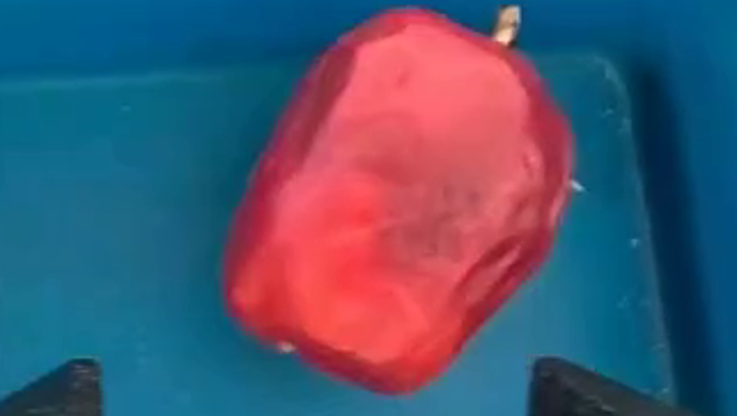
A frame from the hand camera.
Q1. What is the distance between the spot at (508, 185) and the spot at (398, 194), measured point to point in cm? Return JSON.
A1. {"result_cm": 2.4}

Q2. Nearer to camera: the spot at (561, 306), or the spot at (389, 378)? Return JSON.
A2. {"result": "spot at (389, 378)"}

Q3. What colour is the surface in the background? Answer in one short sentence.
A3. The background surface is blue.

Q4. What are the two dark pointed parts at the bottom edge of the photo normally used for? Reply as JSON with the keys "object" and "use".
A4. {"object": "gripper fingers", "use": "grasping and holding objects"}

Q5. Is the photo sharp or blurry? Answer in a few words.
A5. Somewhat blurry

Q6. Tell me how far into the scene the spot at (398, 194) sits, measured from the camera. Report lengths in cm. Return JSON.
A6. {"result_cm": 16.1}

